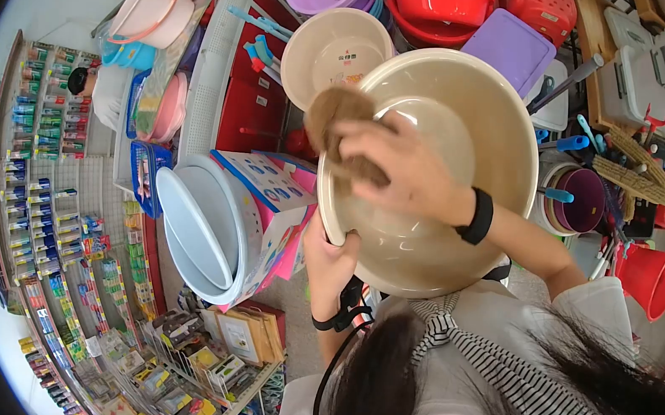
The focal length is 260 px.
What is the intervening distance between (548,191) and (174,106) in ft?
3.772

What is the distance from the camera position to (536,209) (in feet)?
2.279

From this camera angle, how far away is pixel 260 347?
145.4 centimetres

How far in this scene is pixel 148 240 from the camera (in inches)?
76.99

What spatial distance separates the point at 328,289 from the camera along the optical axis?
0.296 metres

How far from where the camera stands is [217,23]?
2.429 ft

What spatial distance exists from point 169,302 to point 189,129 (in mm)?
2110

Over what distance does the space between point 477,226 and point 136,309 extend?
2.977m

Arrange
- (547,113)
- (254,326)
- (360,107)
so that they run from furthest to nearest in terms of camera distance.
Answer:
(254,326), (547,113), (360,107)

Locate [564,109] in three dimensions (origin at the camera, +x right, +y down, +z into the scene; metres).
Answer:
(0.908, -0.374, 0.646)

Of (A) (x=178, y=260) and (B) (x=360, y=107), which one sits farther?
(A) (x=178, y=260)

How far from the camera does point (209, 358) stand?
1.198 m

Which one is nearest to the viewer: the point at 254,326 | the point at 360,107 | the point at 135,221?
the point at 360,107

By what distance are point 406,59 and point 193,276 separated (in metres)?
0.753

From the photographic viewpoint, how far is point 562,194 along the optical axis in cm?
34.7

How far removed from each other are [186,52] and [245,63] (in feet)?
1.014

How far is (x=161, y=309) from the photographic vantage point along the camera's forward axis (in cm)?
208.8

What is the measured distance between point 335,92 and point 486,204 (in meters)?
0.201

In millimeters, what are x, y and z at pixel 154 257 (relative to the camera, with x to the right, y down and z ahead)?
(-1746, 510, 2043)

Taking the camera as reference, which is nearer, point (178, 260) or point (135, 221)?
point (178, 260)

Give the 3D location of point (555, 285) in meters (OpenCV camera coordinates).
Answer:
(0.283, 0.109, 0.228)

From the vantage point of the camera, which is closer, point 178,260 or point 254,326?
point 178,260

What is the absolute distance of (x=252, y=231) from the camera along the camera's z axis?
59.5 cm
